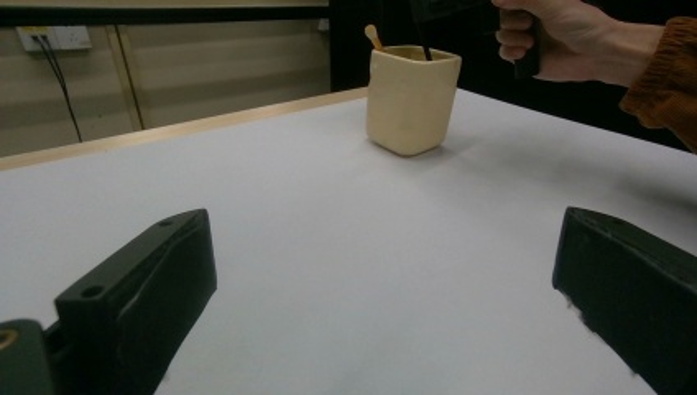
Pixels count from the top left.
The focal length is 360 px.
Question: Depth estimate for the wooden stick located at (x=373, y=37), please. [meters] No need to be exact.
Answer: About 0.39 m from the camera.

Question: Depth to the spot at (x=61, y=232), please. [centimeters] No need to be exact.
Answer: Somewhere near 27 cm.

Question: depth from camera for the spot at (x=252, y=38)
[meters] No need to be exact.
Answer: I'd estimate 1.55 m.

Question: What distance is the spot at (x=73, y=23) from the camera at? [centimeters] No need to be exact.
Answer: 83 cm, roughly.

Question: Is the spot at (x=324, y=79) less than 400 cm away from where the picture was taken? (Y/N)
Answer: Y

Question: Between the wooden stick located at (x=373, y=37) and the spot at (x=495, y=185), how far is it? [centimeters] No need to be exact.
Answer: They're about 21 cm apart.

